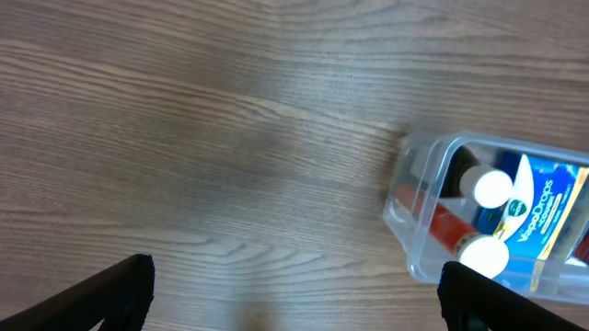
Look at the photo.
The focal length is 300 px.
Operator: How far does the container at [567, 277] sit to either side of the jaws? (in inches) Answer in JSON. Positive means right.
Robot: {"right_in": 12.3}
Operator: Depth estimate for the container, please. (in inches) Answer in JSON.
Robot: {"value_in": 13.4}
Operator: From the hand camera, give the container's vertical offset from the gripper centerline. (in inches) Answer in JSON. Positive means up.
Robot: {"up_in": -7.6}
